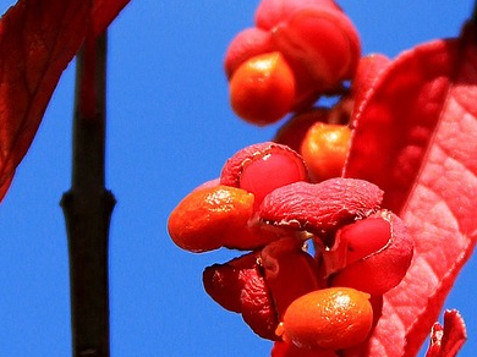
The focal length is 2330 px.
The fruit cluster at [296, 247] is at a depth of 0.167 m.
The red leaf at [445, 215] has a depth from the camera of 0.185 m.
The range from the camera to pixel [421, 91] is 0.192 m.
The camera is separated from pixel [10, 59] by 0.160 m.
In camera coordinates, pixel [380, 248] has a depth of 0.165 m.
